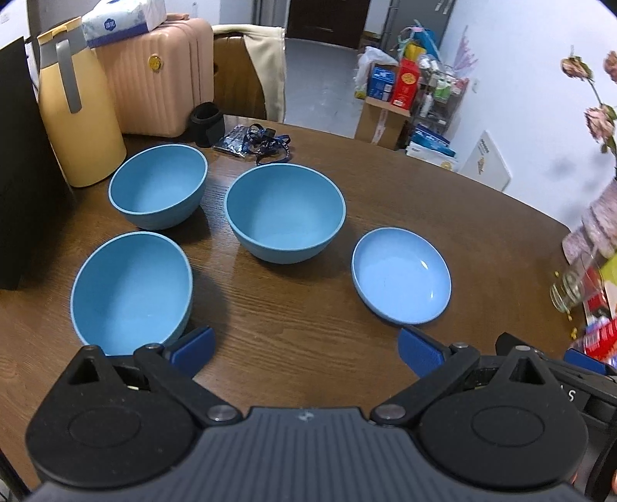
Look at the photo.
Estimate the camera's range to the surface at (276, 258). Measure in inches. -> 12.7 inches
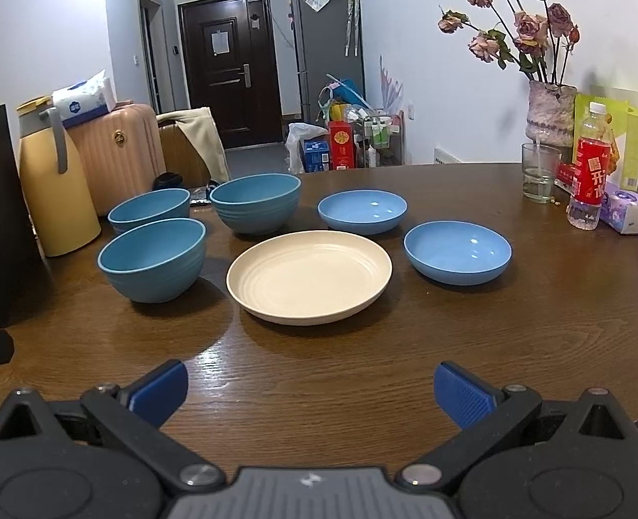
Estimate the camera's range to the surface at (102, 147). Measure in inches. -> 26.4 inches
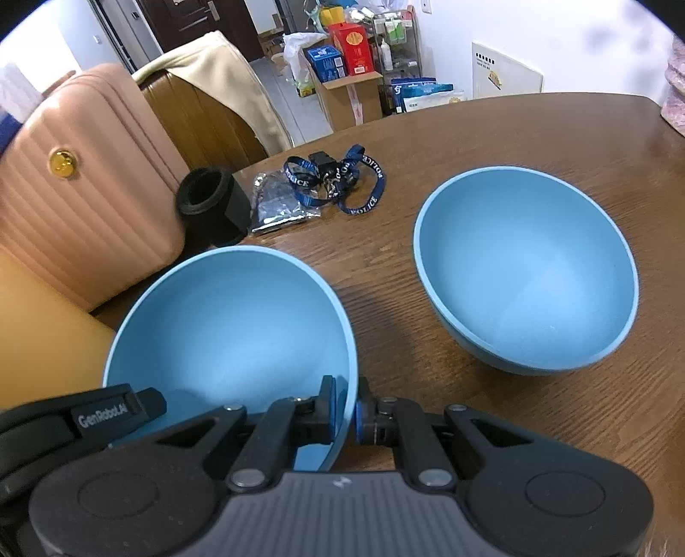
Estimate the camera's range to the surface at (311, 291). Measure in inches. -> 5.9 inches
